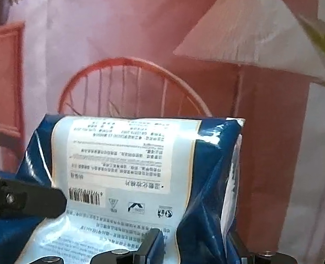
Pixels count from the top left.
Is the surface at [293, 63] more than 20 centimetres from where the picture was taken?
yes

Give me the range from the camera to the surface at [97, 70].
That's 64.1 centimetres.

I want to know how far the surface at [185, 78] is from the camera.
It's roughly 53.8 centimetres from the lens.

Distance of the surface at [243, 166] from the lens?
51.2 centimetres.

